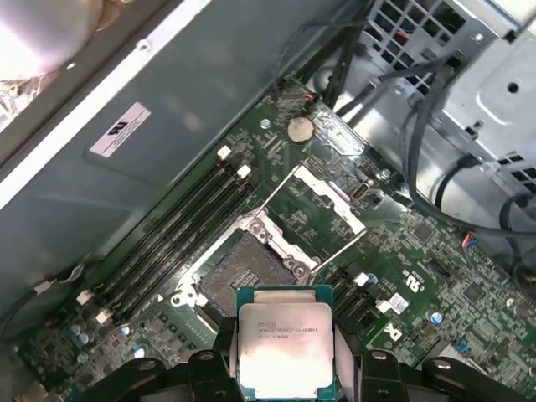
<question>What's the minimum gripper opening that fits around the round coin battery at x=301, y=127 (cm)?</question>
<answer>2.1 centimetres.</answer>
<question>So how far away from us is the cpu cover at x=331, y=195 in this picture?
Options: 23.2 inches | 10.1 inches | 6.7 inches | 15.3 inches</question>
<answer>10.1 inches</answer>
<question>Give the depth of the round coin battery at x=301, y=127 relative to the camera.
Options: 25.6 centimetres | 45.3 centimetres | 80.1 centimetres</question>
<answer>25.6 centimetres</answer>
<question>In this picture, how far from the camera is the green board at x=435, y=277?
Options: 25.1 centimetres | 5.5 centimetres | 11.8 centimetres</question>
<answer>25.1 centimetres</answer>
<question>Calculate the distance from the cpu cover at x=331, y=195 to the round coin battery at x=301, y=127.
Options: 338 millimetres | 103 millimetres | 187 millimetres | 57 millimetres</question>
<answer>57 millimetres</answer>
